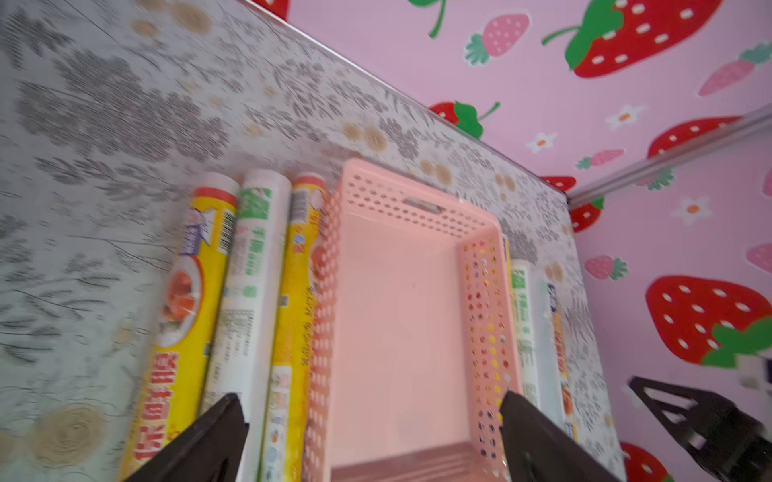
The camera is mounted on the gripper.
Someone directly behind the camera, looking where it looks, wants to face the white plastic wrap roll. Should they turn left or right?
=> Left.
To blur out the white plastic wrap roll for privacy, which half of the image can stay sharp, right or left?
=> Right.
